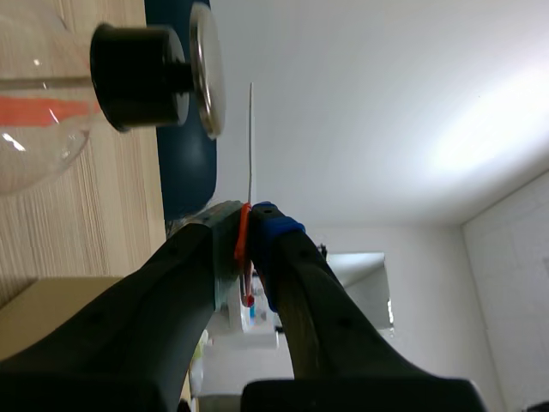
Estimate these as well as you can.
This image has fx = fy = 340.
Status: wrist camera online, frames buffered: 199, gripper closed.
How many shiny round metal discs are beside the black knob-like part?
Just one.

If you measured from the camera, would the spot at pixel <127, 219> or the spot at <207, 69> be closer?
the spot at <207, 69>

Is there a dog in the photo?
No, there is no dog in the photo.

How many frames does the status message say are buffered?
199 frames

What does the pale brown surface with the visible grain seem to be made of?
It seems to be made of wood.

